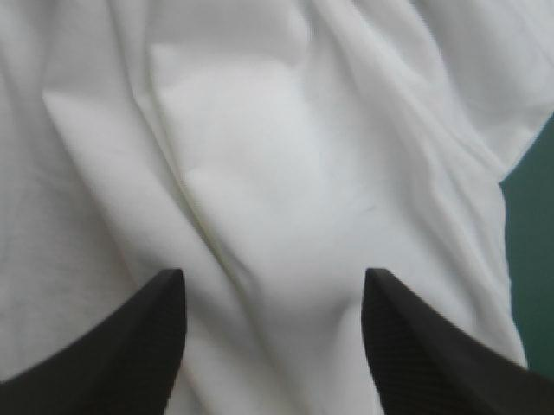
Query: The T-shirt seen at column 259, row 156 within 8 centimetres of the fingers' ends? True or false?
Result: True.
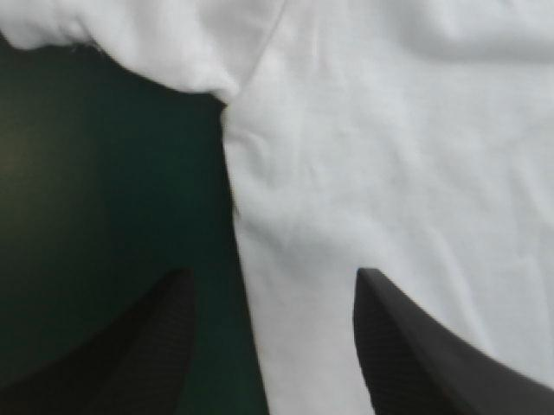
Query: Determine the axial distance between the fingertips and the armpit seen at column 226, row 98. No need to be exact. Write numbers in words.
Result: Three centimetres.
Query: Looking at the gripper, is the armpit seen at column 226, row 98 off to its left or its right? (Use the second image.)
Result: Left.
